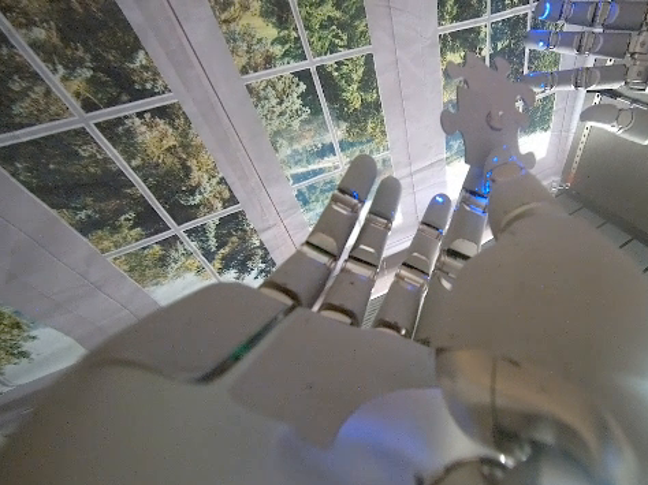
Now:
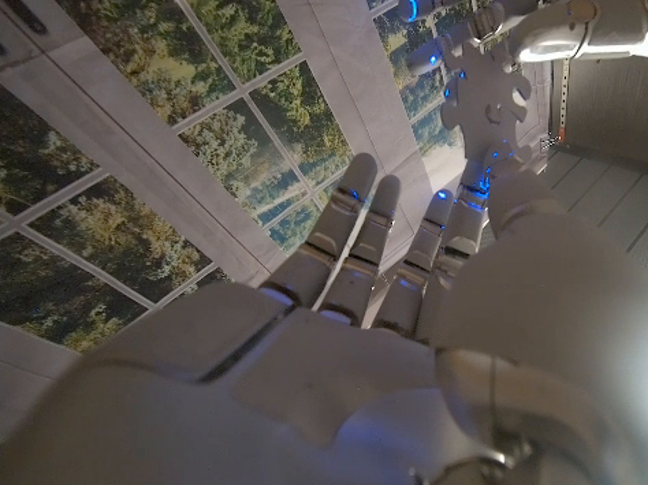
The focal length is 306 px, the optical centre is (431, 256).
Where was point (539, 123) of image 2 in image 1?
[554, 166]
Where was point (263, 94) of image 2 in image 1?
[327, 71]
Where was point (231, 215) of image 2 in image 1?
[268, 167]
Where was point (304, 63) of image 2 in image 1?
[370, 55]
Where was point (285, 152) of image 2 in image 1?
[331, 126]
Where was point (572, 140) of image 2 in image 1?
[578, 187]
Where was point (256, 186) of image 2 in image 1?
[297, 148]
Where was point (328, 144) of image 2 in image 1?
[370, 130]
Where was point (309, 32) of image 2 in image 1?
[382, 30]
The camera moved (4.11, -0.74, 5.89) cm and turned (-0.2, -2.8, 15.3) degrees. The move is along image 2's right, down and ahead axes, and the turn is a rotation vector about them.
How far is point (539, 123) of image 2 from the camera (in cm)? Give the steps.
Match in image 1: (554, 166)
Lens distortion: small, but non-square pixels can throw off triangulation
Estimated depth ~ 97.9 cm
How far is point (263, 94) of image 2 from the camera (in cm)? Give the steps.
Match in image 1: (327, 71)
Lens distortion: small, but non-square pixels can throw off triangulation
Estimated depth ~ 50.8 cm
